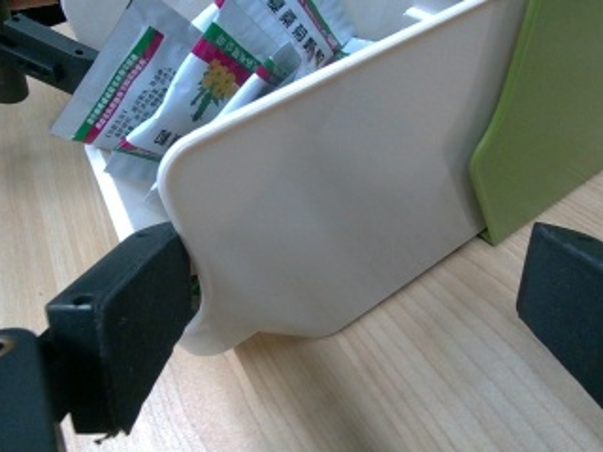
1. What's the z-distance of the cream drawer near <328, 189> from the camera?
The camera is separated from the cream drawer near <328, 189> by 9.9 centimetres.
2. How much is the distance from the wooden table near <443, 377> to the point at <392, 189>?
The Euclidean distance from the wooden table near <443, 377> to the point at <392, 189> measures 8.0 centimetres.
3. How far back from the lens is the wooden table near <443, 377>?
From where the picture was taken, the wooden table near <443, 377> is about 15.0 centimetres away.
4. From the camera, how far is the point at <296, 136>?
Measured from the camera, the point at <296, 136> is 8.6 centimetres away.
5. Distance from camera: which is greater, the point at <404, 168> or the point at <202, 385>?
Comparing the point at <202, 385> and the point at <404, 168>, the more distant object is the point at <202, 385>.
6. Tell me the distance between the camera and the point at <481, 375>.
In camera coordinates, the point at <481, 375> has a depth of 14.8 centimetres.
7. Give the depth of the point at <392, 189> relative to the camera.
The camera is separated from the point at <392, 189> by 11.7 centimetres.
